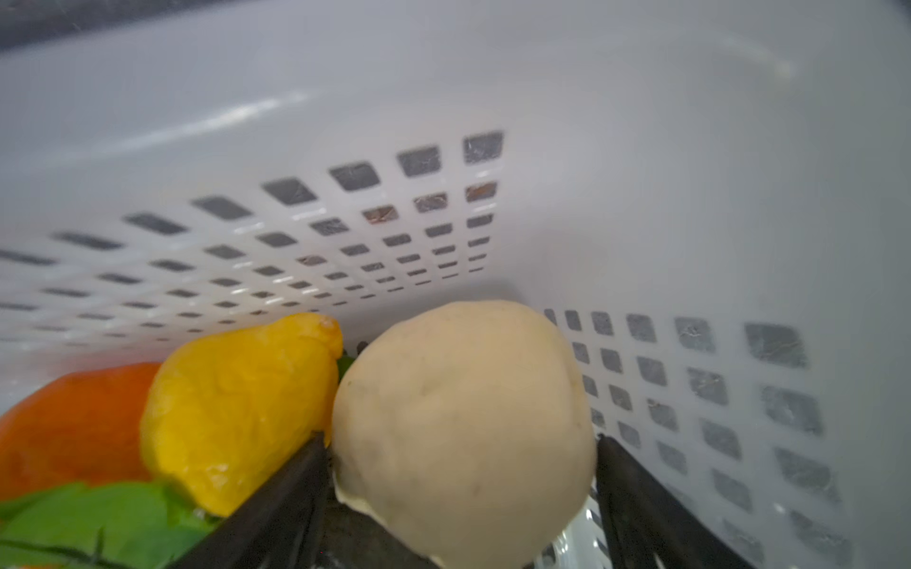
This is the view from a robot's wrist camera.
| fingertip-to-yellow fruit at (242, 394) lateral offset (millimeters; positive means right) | -58 |
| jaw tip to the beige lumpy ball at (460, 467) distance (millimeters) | 21 |
